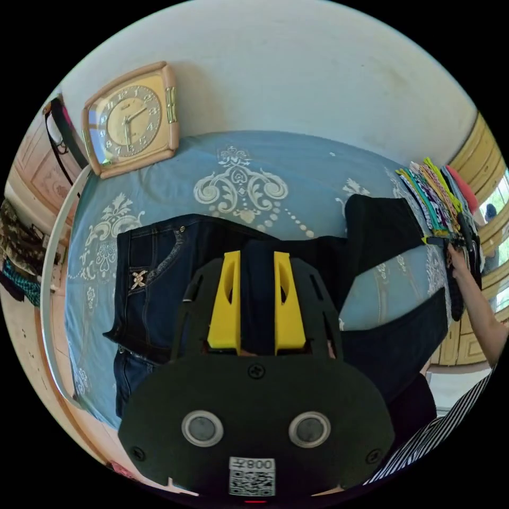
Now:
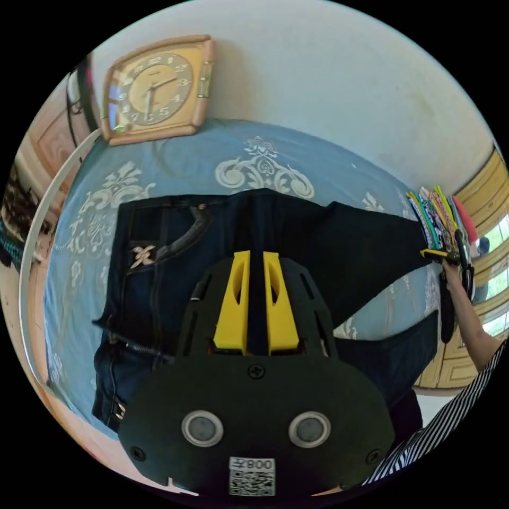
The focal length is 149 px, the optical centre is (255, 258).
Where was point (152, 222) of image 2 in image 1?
[146, 246]
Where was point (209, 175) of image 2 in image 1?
[188, 195]
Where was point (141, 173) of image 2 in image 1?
[132, 203]
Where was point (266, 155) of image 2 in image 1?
[239, 164]
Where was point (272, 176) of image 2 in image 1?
[245, 184]
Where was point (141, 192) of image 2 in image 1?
[134, 221]
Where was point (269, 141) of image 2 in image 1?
[242, 149]
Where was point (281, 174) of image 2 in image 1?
[254, 180]
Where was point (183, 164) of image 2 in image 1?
[166, 189]
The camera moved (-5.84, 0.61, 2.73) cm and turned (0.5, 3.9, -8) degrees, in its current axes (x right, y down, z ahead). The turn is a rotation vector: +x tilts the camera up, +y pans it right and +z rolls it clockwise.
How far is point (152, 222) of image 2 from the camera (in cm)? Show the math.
In image 1: (146, 246)
Lens distortion: too large to triangulate
Depth by eye ~ 20.5 cm
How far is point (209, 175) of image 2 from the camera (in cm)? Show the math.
In image 1: (188, 195)
Lens distortion: too large to triangulate
Depth by eye ~ 26.7 cm
